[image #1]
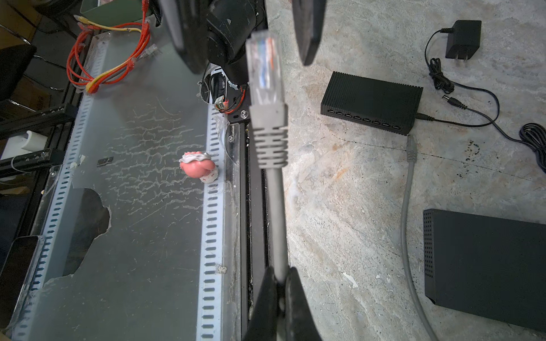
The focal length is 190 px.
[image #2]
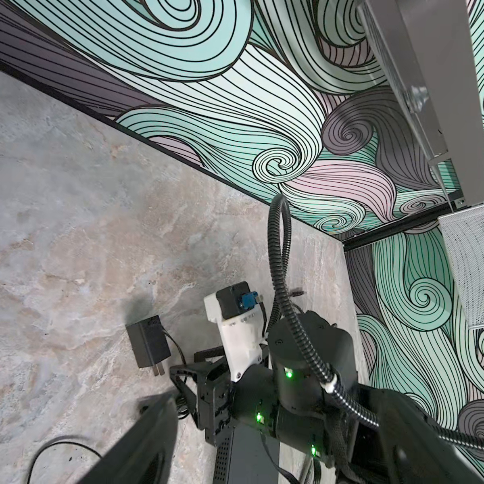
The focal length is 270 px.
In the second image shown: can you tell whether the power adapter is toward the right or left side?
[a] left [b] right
[a]

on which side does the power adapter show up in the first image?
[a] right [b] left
[a]

